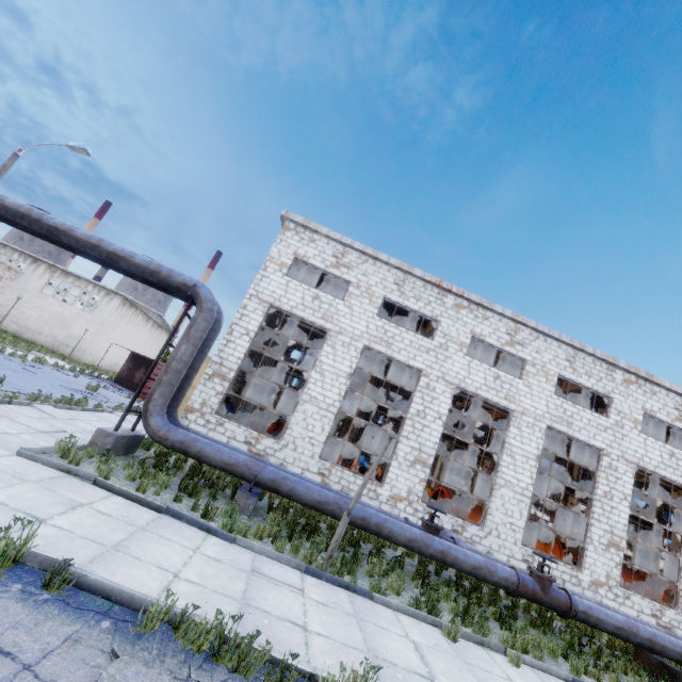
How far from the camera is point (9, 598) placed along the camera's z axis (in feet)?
10.7

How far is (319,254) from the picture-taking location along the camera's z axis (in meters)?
15.9

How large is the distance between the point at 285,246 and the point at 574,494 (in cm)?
3549

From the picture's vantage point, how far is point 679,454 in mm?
15898

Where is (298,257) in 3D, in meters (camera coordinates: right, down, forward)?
(-1.94, -3.85, 15.68)

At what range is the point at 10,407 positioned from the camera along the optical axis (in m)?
9.52

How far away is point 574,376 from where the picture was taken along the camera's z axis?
16.1 meters

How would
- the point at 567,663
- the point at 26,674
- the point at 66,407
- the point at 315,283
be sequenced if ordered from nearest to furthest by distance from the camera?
the point at 26,674 → the point at 567,663 → the point at 66,407 → the point at 315,283

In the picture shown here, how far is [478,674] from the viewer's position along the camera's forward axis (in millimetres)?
5746

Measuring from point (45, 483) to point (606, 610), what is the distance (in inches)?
560

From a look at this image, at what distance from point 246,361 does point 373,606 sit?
1465 cm

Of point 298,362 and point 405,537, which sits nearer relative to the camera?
point 405,537

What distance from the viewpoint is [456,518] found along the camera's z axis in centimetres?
1382

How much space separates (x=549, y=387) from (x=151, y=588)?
16715 millimetres

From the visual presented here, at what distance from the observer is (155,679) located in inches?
120

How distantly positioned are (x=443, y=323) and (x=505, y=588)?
32.9 ft

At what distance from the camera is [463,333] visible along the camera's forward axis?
1589cm

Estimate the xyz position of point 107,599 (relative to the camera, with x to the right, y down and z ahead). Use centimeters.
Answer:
(-260, 287, 379)

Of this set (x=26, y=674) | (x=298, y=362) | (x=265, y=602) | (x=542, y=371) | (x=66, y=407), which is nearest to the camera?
(x=26, y=674)

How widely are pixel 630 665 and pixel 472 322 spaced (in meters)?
12.1

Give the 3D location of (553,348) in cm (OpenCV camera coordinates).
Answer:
(1019, 38, 1634)

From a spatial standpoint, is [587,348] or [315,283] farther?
[315,283]

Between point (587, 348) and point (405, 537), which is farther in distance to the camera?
point (587, 348)
